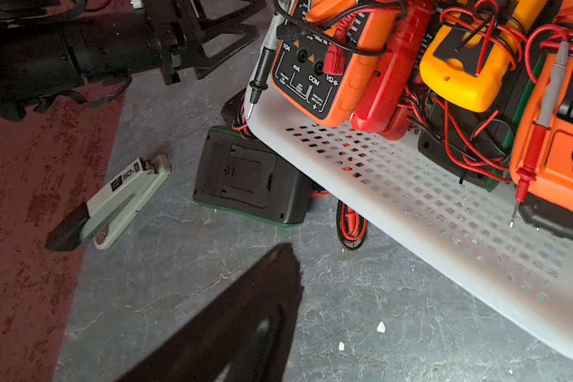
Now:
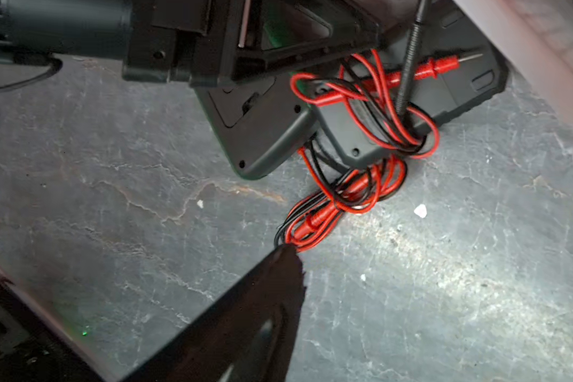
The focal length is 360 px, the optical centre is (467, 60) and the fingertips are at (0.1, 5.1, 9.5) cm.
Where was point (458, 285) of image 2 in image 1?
[418, 376]
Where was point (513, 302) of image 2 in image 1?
[457, 373]
